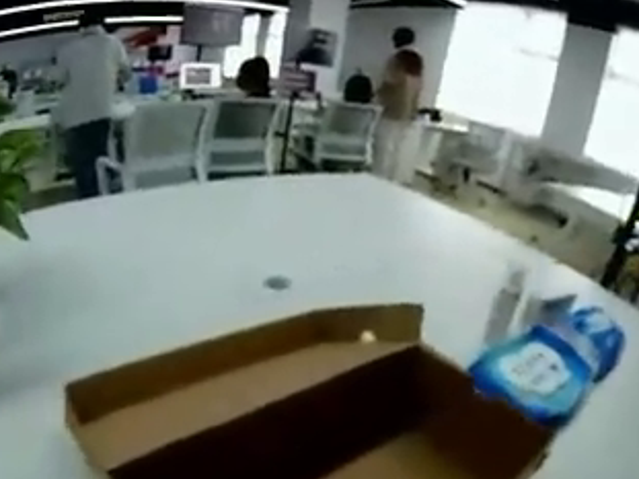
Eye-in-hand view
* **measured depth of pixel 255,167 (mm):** 2806
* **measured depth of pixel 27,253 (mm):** 672
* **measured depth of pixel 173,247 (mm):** 733
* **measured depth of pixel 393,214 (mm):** 1051
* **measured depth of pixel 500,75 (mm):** 4793
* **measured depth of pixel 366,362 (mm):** 350
